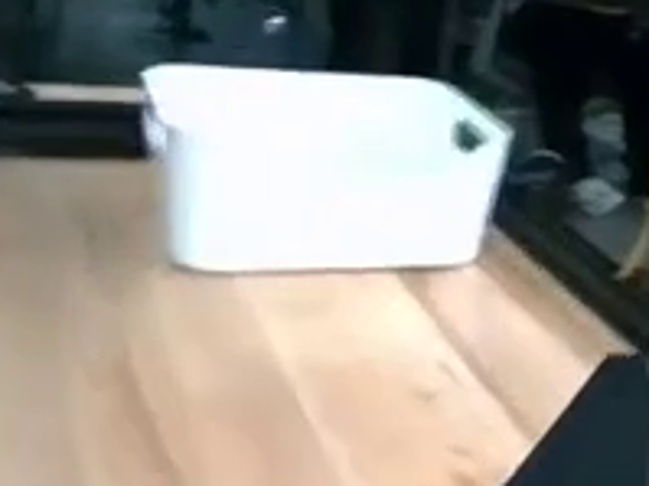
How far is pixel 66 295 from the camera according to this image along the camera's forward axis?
22.13 inches

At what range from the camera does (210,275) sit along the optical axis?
59.6 cm

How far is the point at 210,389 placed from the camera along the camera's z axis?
0.483m

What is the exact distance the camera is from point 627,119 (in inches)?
128.67

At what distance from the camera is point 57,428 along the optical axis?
44.9 centimetres

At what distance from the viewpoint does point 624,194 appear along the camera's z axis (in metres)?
3.394

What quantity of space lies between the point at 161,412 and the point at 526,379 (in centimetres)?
17.0

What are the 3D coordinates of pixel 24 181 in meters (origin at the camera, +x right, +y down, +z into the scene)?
(-0.177, -0.039, 0.703)

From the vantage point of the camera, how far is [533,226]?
666 mm

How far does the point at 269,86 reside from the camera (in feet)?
2.258

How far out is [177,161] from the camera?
581 mm

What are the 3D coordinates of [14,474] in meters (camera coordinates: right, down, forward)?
(-0.108, 0.084, 0.418)

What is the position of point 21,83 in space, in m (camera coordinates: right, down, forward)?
(-0.206, -0.113, 0.805)
